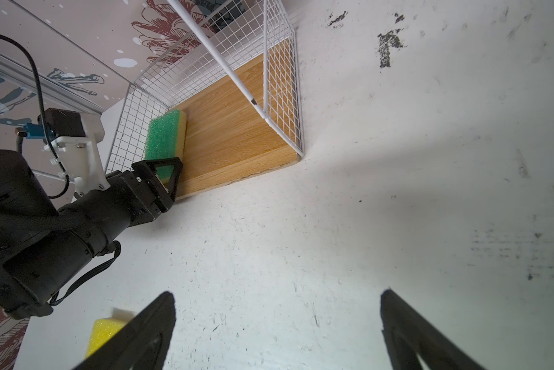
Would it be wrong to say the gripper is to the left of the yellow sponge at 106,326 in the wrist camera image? Yes
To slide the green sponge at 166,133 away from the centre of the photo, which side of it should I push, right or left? Right
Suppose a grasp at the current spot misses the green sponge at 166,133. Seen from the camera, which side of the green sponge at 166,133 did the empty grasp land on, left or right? Right
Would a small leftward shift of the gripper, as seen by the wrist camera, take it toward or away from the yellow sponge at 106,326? Toward
